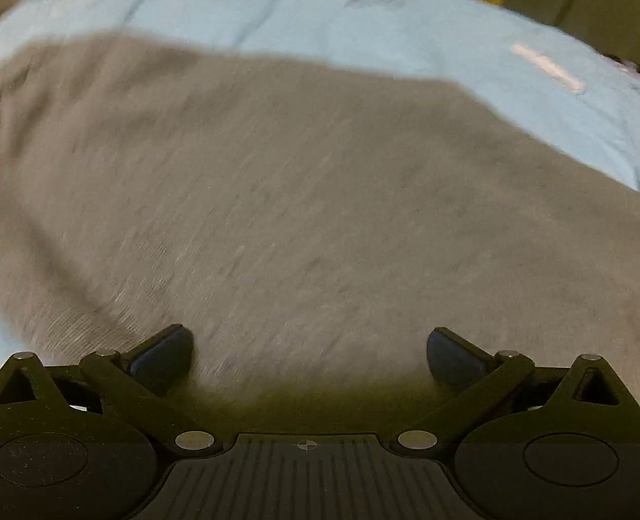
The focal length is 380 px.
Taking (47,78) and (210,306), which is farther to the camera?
(47,78)

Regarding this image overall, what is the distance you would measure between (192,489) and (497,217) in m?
0.175

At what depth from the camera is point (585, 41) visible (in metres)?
0.820

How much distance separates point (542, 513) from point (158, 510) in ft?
0.188

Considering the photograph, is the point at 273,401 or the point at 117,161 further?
the point at 117,161

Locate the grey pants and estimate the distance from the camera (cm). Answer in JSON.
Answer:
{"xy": [283, 188], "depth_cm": 17.3}

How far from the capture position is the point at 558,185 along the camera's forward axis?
0.177 meters

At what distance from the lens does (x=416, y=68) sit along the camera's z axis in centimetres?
25.9

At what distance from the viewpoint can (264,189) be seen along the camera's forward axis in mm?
171

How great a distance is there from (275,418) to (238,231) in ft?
0.262

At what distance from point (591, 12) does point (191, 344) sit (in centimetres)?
132.6

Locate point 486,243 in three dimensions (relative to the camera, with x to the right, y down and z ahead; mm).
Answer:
(80, -7, 169)

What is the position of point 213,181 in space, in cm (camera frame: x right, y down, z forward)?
(-5.0, -3.7, 17.0)

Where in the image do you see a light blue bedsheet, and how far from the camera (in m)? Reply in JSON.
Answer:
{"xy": [355, 22], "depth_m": 0.293}

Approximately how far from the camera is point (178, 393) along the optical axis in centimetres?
12.9

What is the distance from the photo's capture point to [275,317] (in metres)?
0.147

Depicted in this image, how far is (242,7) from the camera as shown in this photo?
30.3cm

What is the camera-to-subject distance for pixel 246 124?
186 mm

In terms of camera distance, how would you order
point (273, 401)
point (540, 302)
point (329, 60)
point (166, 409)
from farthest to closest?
1. point (329, 60)
2. point (540, 302)
3. point (273, 401)
4. point (166, 409)
